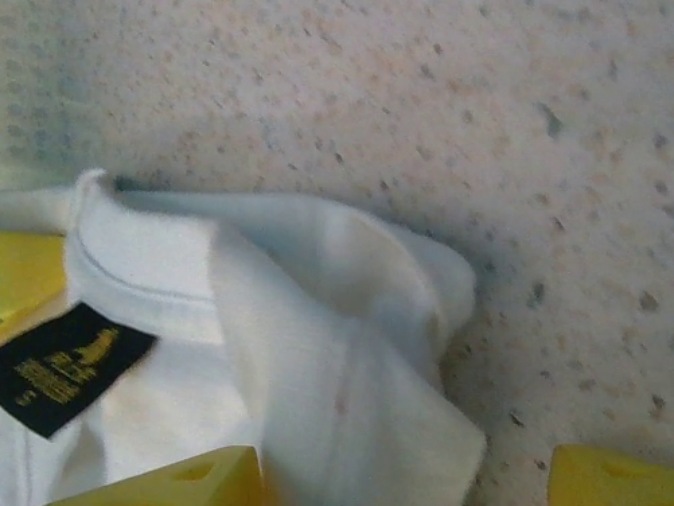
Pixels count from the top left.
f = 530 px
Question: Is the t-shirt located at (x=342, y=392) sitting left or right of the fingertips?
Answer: left

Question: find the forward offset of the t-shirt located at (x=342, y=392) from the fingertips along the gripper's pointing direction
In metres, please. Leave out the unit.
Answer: 0.008

